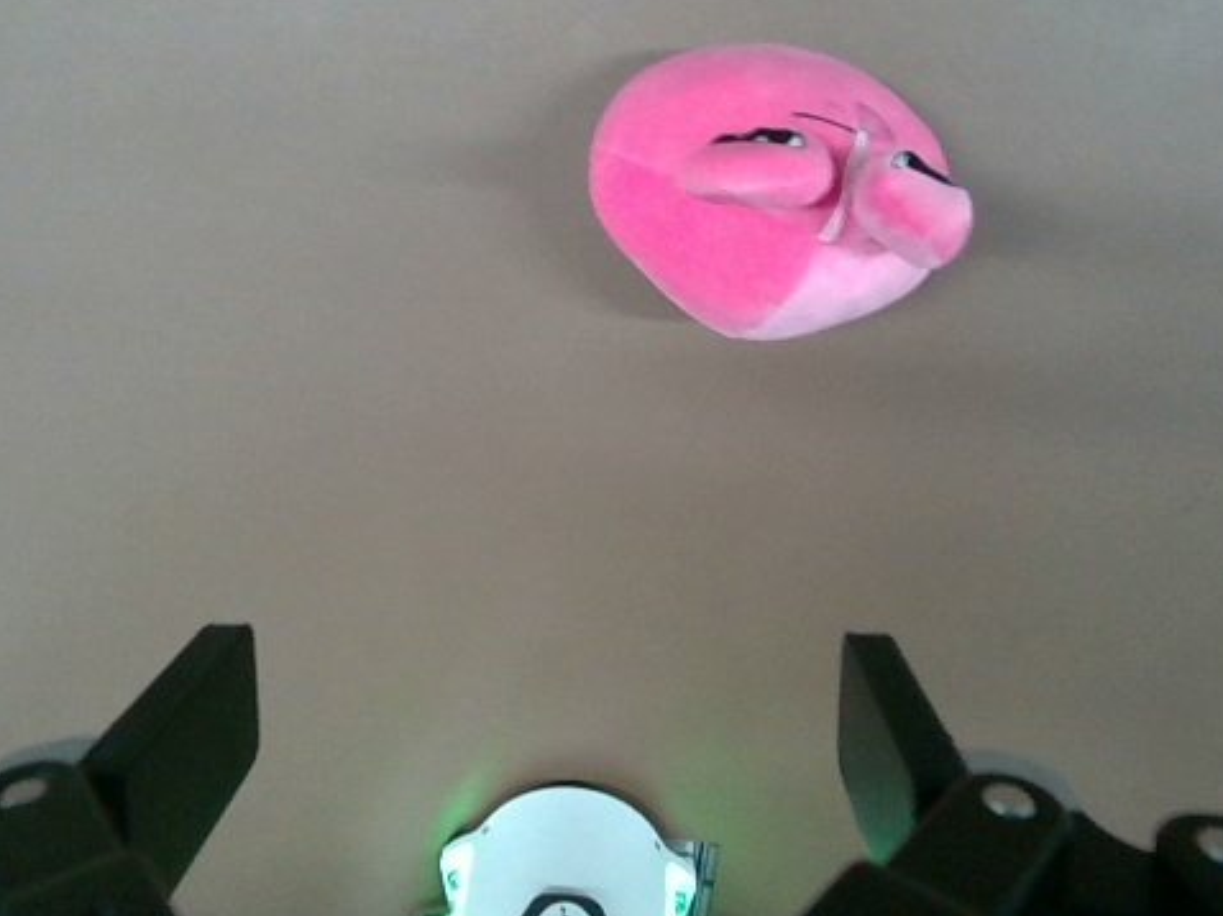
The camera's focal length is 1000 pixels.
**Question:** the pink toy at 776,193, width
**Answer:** 15.9 cm.

